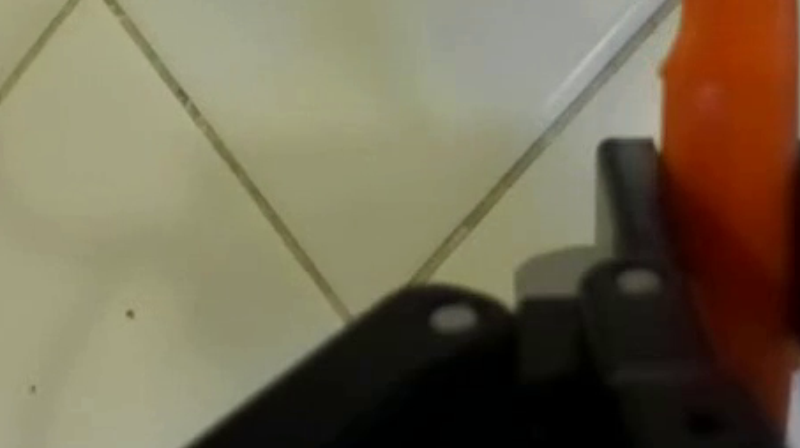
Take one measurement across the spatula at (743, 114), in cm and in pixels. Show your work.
Physical span ~ 1.6 cm
Endpoints: (662, 115), (797, 114)
Apparent span = sqrt((797 - 662)**2 + (115 - 114)**2) = 135 px
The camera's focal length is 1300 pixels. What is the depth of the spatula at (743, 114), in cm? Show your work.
Depth = focal length * physical span / apparent span = 1300 * 1.6 / 135 = 15.4 cm
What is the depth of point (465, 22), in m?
0.257
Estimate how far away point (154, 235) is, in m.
0.288
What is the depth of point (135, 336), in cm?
28.7
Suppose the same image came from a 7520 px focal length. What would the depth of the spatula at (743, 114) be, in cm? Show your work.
Depth = focal length * physical span / apparent span = 7520 * 1.6 / 135 = 89.1 cm
